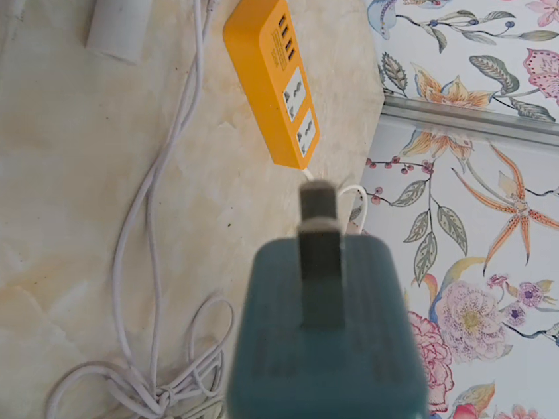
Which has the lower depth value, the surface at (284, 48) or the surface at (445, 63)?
the surface at (284, 48)
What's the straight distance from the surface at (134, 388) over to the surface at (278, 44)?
approximately 252 millimeters
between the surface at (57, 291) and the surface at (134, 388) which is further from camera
the surface at (134, 388)
